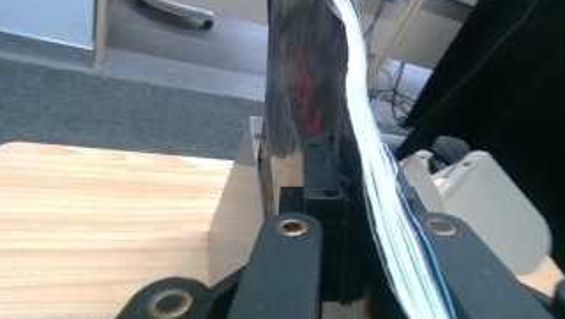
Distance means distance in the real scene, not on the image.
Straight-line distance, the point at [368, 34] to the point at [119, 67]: 3.5 feet.
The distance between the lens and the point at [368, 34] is 5.5 feet.
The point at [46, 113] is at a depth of 4.2 feet.
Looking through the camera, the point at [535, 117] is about 4.7 feet away.
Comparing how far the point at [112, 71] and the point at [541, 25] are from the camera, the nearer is the point at [541, 25].
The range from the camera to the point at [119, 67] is 5.1 feet.
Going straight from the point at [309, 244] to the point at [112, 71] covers 5.4 feet.
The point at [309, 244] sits 0.2 feet from the camera.
